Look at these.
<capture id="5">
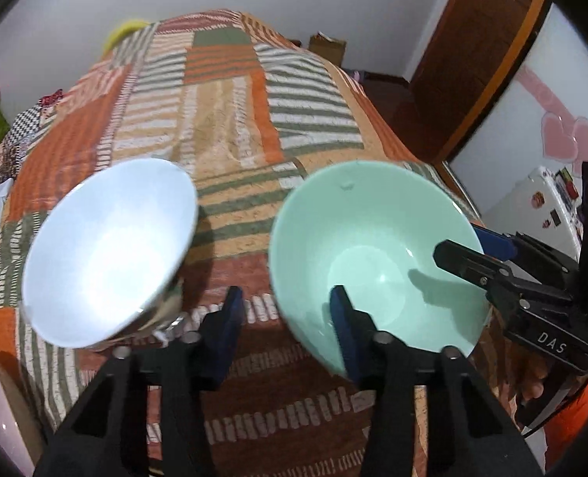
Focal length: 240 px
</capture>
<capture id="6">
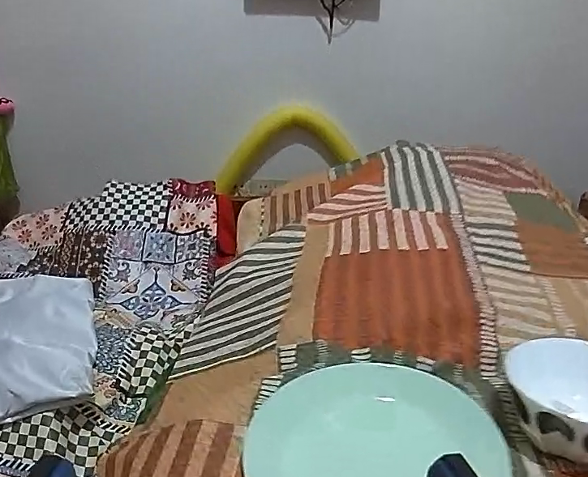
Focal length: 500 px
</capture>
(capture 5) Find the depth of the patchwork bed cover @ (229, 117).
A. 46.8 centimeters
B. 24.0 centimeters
B
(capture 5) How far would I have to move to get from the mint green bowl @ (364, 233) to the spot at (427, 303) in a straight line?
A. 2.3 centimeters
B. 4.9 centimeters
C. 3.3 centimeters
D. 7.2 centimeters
D
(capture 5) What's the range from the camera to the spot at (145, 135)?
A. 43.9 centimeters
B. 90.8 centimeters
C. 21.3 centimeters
C
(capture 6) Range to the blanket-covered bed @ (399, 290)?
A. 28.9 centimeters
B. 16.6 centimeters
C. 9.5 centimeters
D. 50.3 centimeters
D
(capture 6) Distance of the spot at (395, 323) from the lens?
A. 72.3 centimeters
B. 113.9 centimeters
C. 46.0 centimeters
C
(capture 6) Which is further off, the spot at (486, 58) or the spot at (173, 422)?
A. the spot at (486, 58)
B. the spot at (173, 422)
A
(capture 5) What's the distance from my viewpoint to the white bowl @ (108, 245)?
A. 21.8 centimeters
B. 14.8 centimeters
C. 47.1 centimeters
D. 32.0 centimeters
B
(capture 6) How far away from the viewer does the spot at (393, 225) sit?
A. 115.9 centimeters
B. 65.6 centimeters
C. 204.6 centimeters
B
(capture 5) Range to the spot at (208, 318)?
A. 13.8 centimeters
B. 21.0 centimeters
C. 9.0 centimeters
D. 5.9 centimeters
C
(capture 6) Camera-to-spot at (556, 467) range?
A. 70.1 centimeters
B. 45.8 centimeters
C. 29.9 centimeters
C
